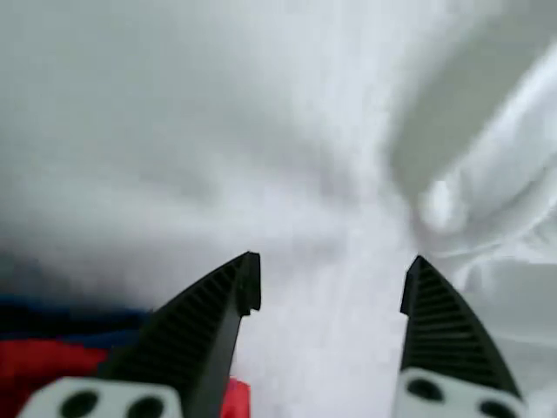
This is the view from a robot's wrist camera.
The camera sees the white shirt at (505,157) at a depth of 13.4 cm.
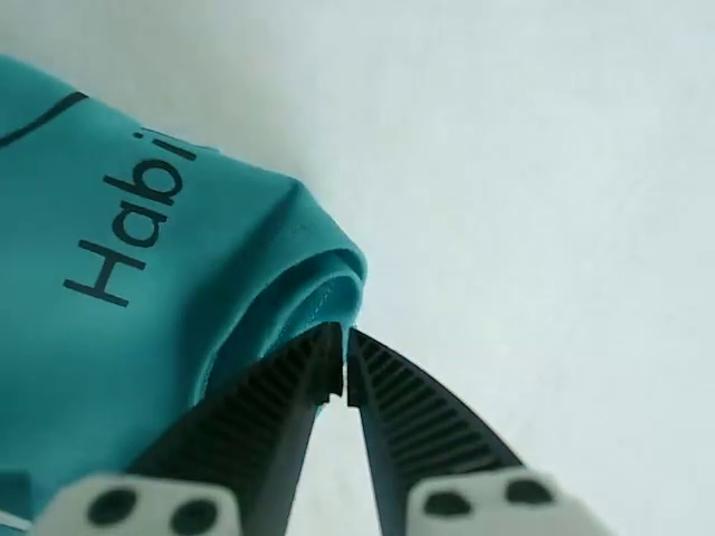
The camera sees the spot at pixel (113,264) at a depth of 14.2 cm.
